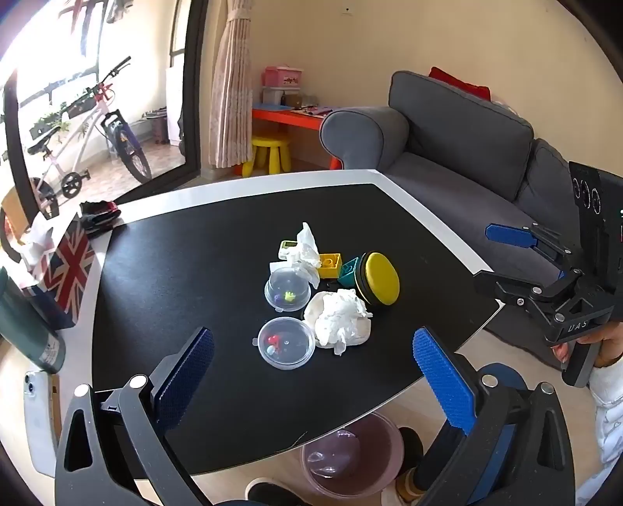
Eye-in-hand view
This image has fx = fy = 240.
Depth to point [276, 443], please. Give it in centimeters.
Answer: The camera is 18.1 centimeters from point [276, 443].
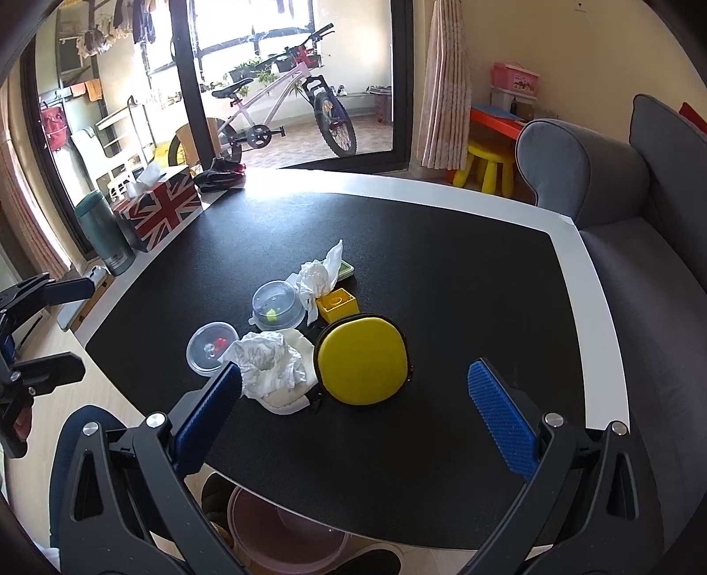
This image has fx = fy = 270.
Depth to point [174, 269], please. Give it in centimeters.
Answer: The camera is 36.1 centimeters from point [174, 269].
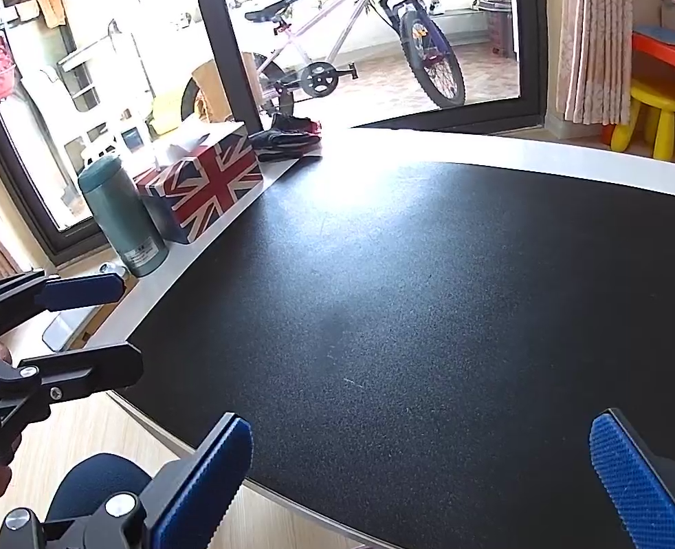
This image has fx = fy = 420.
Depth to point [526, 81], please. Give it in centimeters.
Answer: The camera is 139.3 centimeters from point [526, 81].
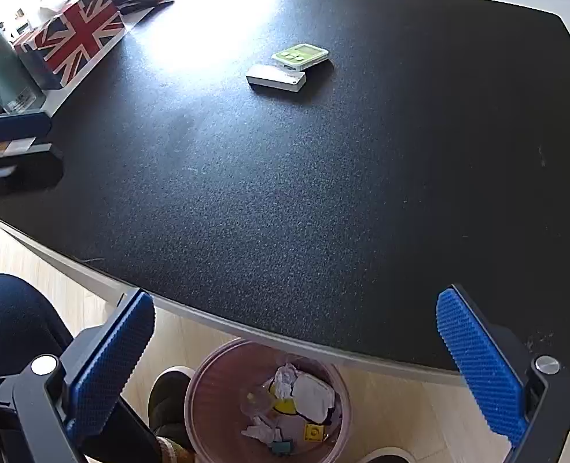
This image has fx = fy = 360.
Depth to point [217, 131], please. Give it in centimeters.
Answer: The camera is 29.8 centimeters from point [217, 131].
